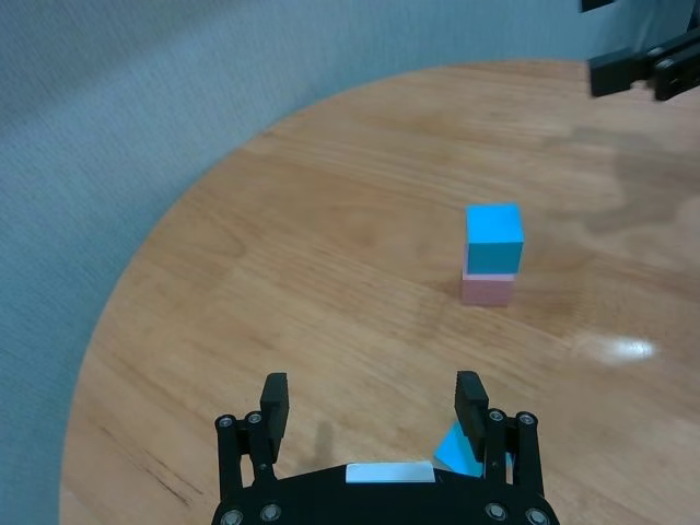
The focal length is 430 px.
I need the width of the top blue block at pixel <492, 223>. (Unit: metres)
Around 0.030 m.
Give me the depth of the top blue block at pixel <492, 223>. (Unit: metres)
Around 0.247 m.
